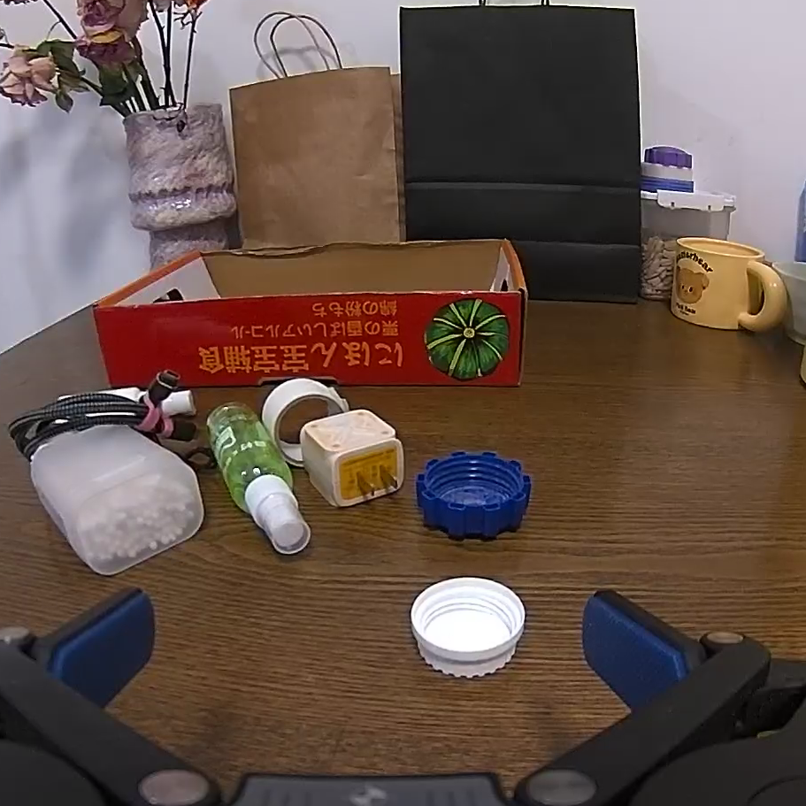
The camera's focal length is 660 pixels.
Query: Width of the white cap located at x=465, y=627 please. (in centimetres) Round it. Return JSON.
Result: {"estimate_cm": 4}
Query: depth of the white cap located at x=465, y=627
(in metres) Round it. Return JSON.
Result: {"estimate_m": 0.23}
